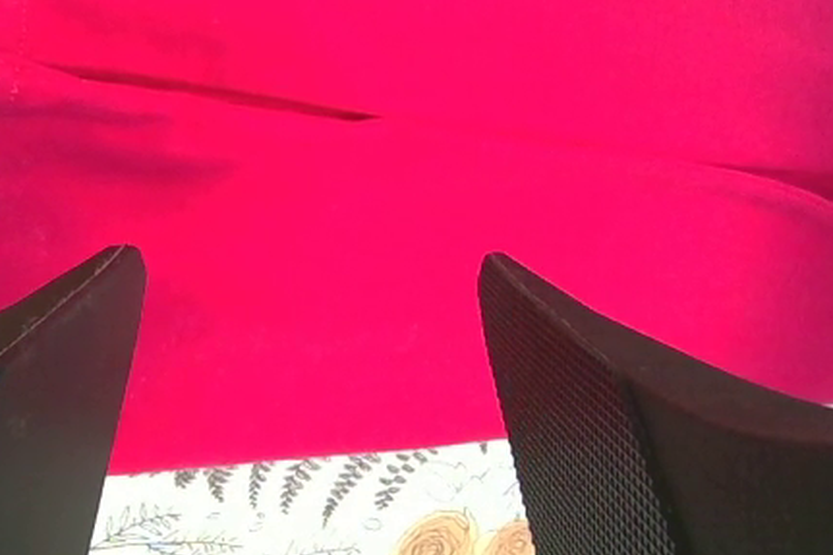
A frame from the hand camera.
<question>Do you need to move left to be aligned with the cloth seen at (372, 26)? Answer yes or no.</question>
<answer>no</answer>
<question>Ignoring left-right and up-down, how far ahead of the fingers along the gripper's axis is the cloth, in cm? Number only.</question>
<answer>8.1</answer>
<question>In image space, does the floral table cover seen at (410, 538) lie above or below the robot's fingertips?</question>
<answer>below</answer>
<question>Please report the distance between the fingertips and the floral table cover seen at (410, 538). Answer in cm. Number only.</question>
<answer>18.0</answer>
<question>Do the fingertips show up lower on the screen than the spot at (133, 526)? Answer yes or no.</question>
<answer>no</answer>
